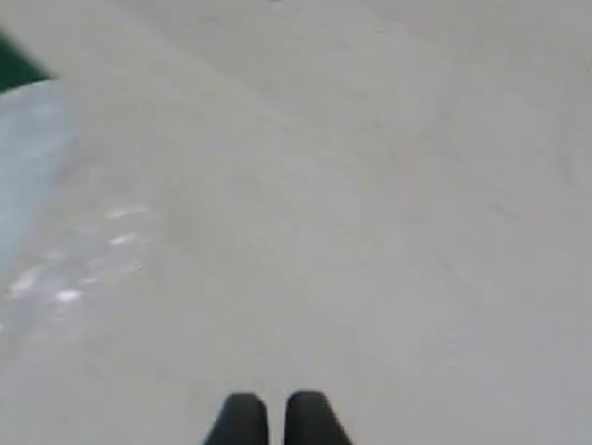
### depth from camera for point <183, 90>
(in centimeters) A rough figure will do. Return JSON.
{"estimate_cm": 25}

### How far off is point <550, 0> from whoever took this picture (centimeters)? A rough figure will do. Return JSON.
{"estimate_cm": 21}

### Distance from camera to point <73, 319>: does it exceed 20 cm? Return JSON.
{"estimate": true}

### how far apart point <550, 0> and point <468, 202>
(in centimeters) A rough figure will do. Return JSON.
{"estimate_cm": 6}

### Looking at this photo, what's the depth of point <119, 177> (centimeters)? A rough figure will do. Return JSON.
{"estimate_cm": 26}

### How far is point <294, 142> from point <183, 90> (centimeters)? A rough figure will do. Return JSON.
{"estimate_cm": 4}

### Does point <468, 202> appear closer to the camera than point <125, 390> in this picture? Return JSON.
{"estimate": true}

